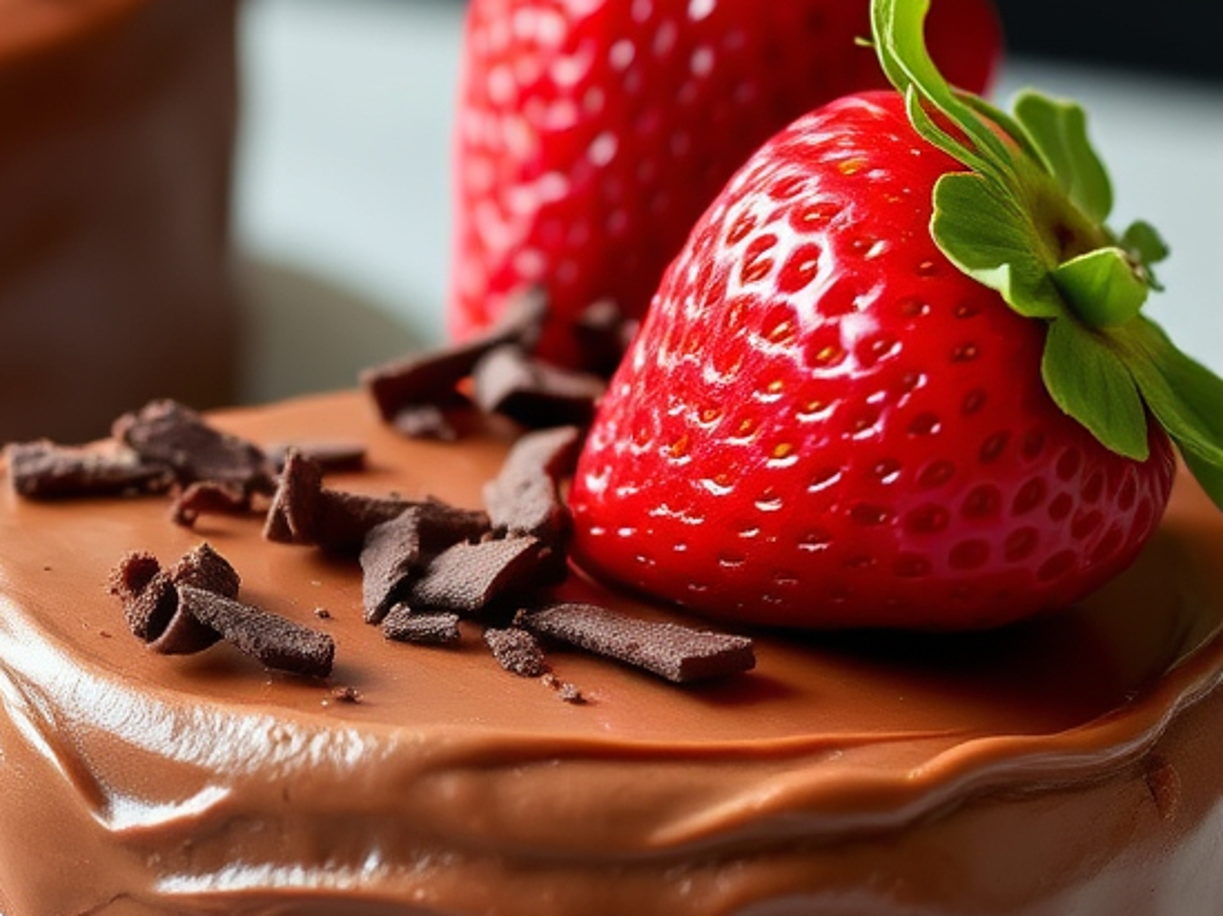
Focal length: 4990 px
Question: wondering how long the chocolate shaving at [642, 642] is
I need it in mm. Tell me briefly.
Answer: Looks like 14 mm.

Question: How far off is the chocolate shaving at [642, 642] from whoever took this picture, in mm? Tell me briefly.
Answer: Close to 295 mm.

